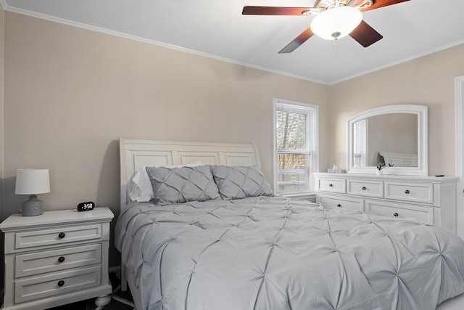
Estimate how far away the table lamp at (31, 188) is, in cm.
207.2
